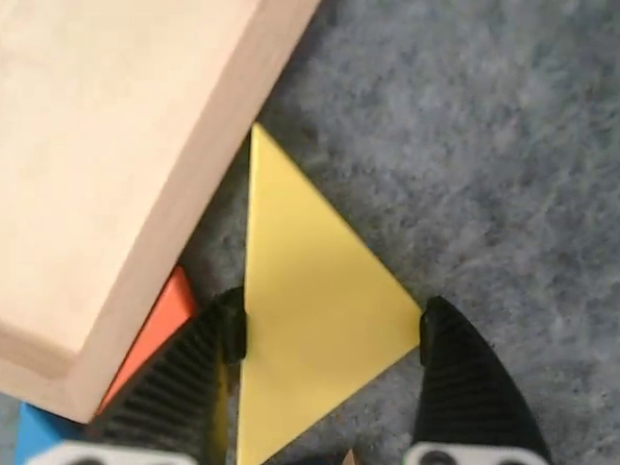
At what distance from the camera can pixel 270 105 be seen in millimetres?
109

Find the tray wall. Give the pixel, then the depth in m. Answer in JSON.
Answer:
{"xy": [209, 180], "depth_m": 0.110}

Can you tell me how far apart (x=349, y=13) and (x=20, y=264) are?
9.9cm

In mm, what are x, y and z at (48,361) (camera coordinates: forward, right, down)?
(123, -67, 33)

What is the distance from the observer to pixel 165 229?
11.4 centimetres

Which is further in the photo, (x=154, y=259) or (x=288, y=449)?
(x=288, y=449)

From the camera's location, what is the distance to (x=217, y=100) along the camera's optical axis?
0.346 feet

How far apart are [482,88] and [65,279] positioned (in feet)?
0.366

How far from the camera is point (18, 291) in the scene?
120 mm

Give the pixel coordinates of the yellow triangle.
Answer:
[302, 295]

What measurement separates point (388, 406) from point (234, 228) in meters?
0.070

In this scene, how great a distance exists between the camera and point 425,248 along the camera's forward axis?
12.2 centimetres

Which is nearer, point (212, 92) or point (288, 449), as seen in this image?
point (212, 92)

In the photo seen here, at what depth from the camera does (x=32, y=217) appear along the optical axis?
0.376ft

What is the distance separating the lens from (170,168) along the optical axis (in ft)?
0.364

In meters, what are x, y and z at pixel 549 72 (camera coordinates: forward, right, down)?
(0.108, 0.055, -0.037)

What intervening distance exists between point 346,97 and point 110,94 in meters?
0.053

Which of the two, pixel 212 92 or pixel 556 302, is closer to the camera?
pixel 212 92

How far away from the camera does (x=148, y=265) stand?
0.384ft
